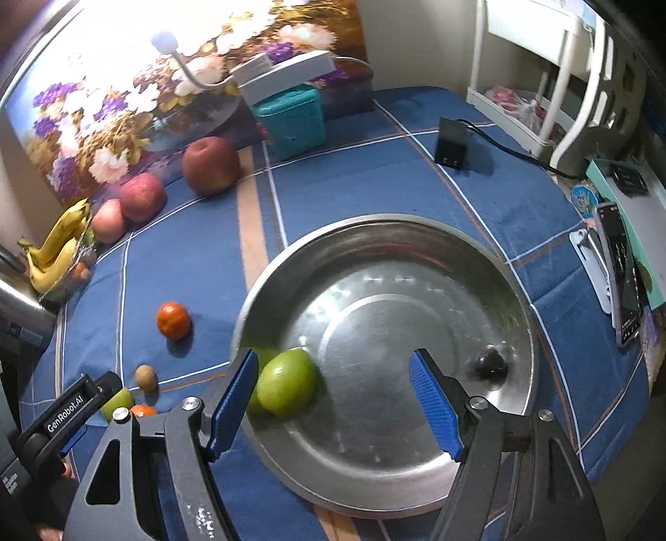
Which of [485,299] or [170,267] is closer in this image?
[485,299]

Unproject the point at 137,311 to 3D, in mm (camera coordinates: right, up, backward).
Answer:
(-234, -30, -243)

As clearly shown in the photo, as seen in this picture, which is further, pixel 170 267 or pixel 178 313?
pixel 170 267

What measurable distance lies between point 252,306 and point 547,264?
297mm

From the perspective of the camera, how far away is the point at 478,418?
2.45 inches

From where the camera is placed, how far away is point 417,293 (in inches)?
8.32

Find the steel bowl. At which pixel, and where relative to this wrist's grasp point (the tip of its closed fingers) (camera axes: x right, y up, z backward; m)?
(374, 224), offset (0.035, 0.088, -0.080)

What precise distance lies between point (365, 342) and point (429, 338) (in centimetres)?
5.3

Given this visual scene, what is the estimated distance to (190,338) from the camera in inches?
8.66

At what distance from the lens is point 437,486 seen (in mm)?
127

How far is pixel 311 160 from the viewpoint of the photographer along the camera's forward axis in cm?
29.7

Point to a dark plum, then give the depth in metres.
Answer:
[489, 363], 0.162 metres

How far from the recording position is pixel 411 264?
218 mm

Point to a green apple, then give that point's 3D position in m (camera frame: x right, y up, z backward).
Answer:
[285, 382], at (-0.031, -0.065, -0.162)

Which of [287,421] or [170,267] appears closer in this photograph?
[287,421]

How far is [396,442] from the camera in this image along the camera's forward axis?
16.5 cm

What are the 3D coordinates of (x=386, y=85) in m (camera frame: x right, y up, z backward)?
(0.106, 0.387, -0.373)

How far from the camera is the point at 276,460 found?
0.473 ft

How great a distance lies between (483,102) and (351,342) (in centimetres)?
54.0

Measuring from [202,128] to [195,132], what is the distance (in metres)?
0.013

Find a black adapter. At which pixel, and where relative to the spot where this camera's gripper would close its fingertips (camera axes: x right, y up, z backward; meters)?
[451, 141], offset (0.137, 0.203, -0.108)
